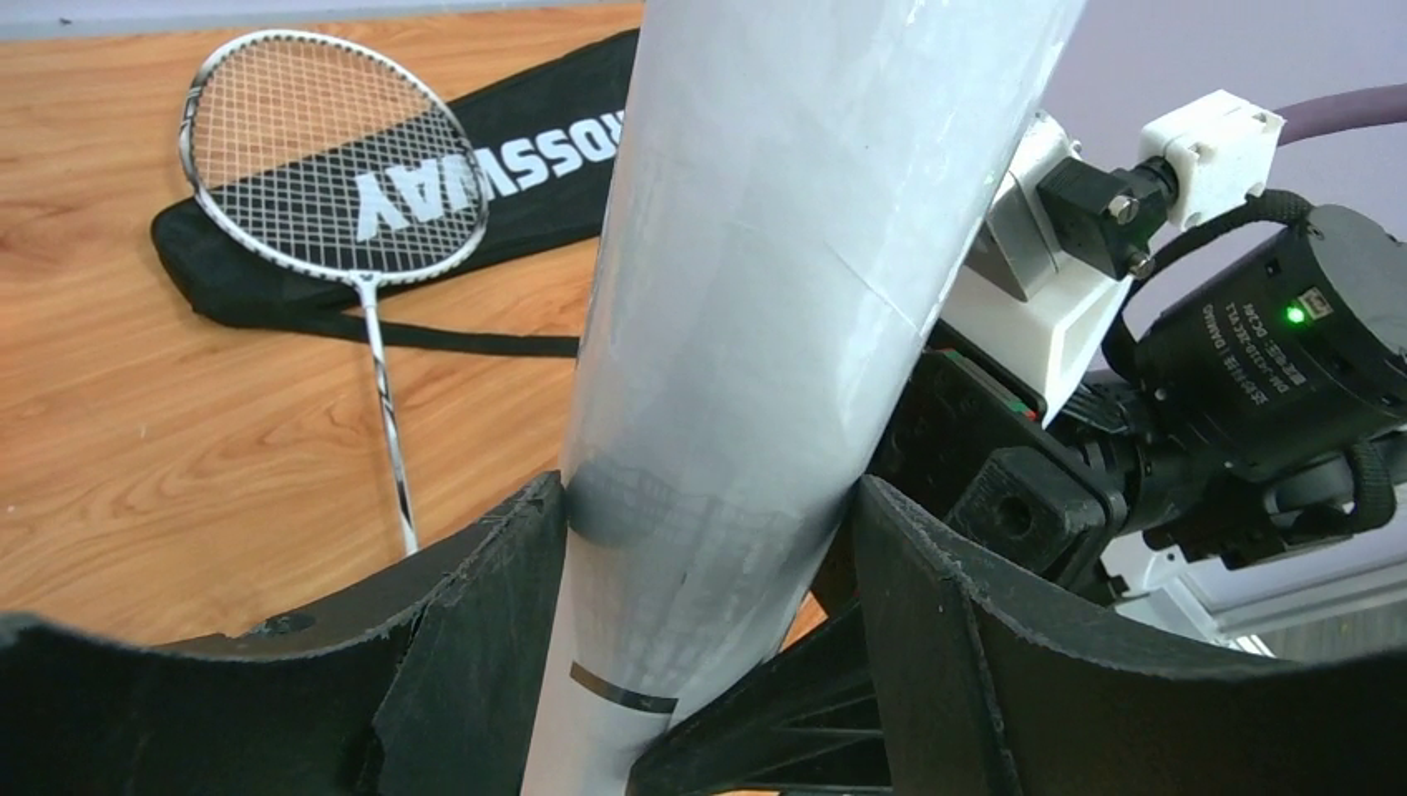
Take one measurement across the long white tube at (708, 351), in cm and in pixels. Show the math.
True size ≈ 5.8 cm
Endpoints: (593, 297), (880, 432)
Size in pixels = √((880 - 593)² + (432 - 297)²) = 317 px
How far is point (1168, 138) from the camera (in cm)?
14.0
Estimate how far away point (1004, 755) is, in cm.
7.2
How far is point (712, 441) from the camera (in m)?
0.13
